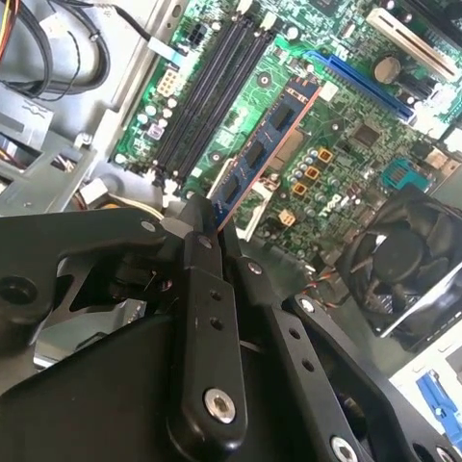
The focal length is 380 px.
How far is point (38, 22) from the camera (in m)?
0.289
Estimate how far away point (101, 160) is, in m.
0.347
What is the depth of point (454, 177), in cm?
30.2
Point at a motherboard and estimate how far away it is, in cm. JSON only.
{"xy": [394, 67], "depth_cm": 30.0}
